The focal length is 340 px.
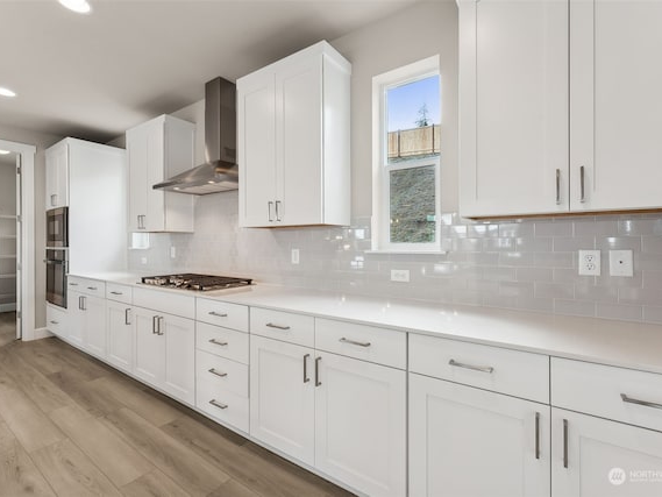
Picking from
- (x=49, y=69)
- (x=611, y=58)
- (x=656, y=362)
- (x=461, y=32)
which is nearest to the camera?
(x=656, y=362)

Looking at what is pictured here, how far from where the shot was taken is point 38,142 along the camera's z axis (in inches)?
167

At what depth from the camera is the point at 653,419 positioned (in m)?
1.01

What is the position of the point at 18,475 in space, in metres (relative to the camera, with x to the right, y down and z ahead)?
(-1.70, 1.23, 1.78)

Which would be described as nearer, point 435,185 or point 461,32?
point 461,32

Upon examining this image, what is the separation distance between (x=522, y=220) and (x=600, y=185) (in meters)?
0.45

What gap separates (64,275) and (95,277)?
2.92 feet

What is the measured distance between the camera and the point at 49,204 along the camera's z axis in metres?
4.18

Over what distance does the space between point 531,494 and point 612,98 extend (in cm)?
146

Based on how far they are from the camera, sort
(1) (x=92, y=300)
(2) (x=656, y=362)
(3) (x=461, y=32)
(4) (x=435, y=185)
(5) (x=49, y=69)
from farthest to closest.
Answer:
(1) (x=92, y=300) → (5) (x=49, y=69) → (4) (x=435, y=185) → (3) (x=461, y=32) → (2) (x=656, y=362)

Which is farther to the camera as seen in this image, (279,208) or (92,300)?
(92,300)

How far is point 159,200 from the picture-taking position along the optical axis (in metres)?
3.30

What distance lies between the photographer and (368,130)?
2.29m

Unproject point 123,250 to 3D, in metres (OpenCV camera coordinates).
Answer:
(-2.77, 0.03, 4.42)

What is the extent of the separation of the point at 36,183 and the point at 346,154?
4300mm

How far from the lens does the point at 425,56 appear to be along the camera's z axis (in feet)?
6.79

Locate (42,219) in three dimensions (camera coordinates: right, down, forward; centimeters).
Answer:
(-375, -38, 427)

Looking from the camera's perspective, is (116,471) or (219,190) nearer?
(116,471)

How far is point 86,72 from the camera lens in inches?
110

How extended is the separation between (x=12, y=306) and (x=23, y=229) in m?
2.81

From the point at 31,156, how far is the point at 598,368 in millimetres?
5726

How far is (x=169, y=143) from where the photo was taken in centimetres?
329

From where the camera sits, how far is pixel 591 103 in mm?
1317
